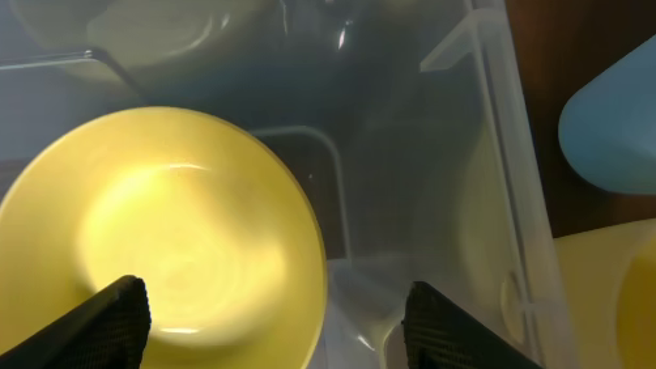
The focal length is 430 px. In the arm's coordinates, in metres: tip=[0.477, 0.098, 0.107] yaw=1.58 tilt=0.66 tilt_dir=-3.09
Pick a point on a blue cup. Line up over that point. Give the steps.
Blue cup: at (627, 117)
Where the gripper would land: (279, 285)
Error right in the image ≈ 0.138 m
Error up in the image ≈ 0.067 m
Image right, in the arm's axes = (cos(yaw), sin(yaw)) = (cos(1.58), sin(1.58)) = (-0.009, 1.000)
Image up, in the arm's axes = (-sin(yaw), cos(yaw)) = (-1.000, -0.009)
Move = error right × image right + error up × image up = 0.138 × (-0.009, 1.000) + 0.067 × (-1.000, -0.009) = (-0.068, 0.137) m
Target = tip + move = (0.477, 0.098) + (-0.068, 0.137) = (0.409, 0.235) m
Distance to move = √((-0.068)² + 0.137²) = 0.153 m
Lined up before the move (within 0.02 m)? 0.153 ≥ 0.02, so no
